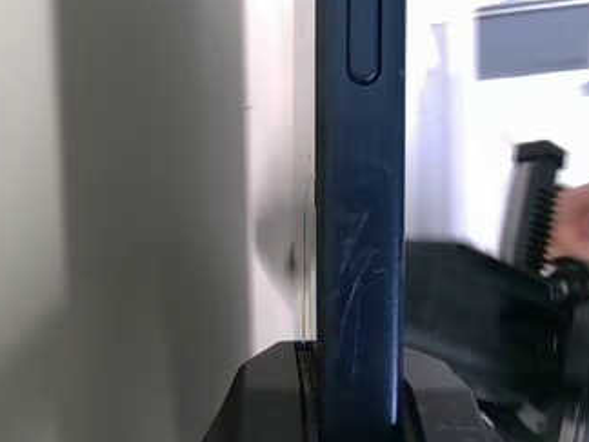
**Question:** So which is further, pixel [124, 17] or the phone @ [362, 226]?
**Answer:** pixel [124, 17]

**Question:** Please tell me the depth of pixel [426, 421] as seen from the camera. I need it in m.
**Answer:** 0.072 meters

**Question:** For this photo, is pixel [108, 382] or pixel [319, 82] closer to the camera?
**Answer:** pixel [319, 82]

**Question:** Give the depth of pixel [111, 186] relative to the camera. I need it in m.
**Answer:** 0.106 meters

